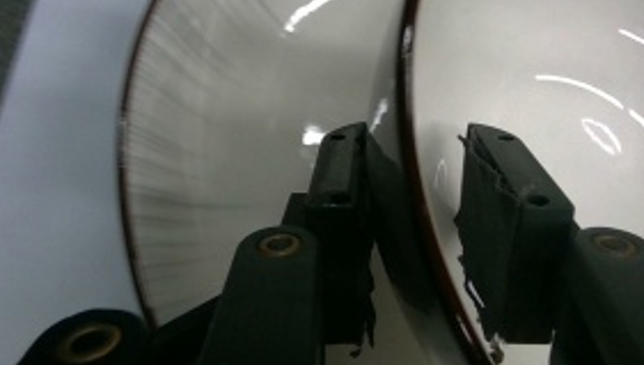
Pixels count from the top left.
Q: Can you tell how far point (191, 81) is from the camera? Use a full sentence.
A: From the viewpoint of this photo, point (191, 81) is 4.1 inches away.
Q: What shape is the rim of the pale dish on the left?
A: Curved, like part of a circle
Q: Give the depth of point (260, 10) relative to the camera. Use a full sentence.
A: From where the picture was taken, point (260, 10) is about 4.7 inches away.
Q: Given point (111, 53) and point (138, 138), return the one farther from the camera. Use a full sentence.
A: Of point (111, 53) and point (138, 138), the camera is farther from point (111, 53).
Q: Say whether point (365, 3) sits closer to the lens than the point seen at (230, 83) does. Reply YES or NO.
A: NO
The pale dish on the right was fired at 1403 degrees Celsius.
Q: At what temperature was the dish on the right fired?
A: 1403 degrees Celsius
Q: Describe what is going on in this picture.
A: A dark gripper with two fingers reaches in from the bottom of the view, with its fingers on either side of a brown rim. Two glossy, pale dishes with dark brown rims fill most of the scene. A plain light surface shows along the left side.
